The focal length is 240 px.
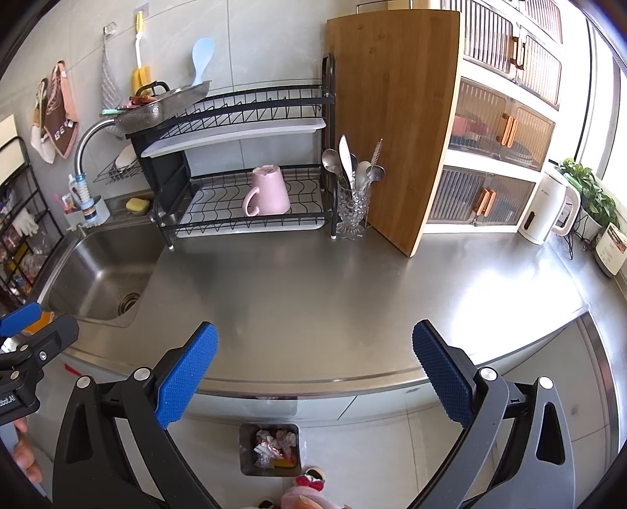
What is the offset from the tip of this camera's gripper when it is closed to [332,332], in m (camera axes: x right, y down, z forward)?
(0.030, 0.086, 0.252)

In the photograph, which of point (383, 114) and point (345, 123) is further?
point (345, 123)

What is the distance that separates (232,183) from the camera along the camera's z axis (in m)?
0.66

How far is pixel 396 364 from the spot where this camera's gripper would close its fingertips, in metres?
0.28

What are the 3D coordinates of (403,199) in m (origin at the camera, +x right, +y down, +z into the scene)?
(0.179, -0.116, 0.444)

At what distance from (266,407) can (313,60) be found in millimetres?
867

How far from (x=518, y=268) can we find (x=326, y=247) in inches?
20.39

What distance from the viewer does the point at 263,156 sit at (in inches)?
25.16

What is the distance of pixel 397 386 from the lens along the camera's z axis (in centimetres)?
31.8

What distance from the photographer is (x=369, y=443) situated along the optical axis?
0.81 metres

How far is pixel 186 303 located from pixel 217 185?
39.4cm

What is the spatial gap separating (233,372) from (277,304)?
14.6 centimetres

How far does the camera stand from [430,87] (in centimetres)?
27.2

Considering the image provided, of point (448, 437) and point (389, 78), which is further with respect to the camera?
point (448, 437)

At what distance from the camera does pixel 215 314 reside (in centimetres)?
40.3

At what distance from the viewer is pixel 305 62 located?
0.45 metres

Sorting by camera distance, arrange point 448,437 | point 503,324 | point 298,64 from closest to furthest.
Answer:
point 503,324 → point 298,64 → point 448,437

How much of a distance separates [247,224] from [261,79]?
382 millimetres

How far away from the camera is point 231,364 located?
339mm

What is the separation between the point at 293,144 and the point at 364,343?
541 mm

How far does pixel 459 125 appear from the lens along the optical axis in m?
0.36

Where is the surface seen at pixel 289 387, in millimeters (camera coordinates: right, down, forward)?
(-35, 191, 316)

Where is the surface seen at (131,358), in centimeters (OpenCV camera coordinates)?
(-33.6, 18.6, 32.4)

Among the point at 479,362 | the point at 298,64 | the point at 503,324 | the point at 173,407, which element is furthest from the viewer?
the point at 298,64

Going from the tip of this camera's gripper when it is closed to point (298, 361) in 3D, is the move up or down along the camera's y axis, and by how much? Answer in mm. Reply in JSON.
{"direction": "down", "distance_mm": 123}

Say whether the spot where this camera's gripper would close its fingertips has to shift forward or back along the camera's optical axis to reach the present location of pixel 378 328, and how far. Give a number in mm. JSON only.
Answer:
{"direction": "forward", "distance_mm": 253}

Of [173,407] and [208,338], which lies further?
[208,338]
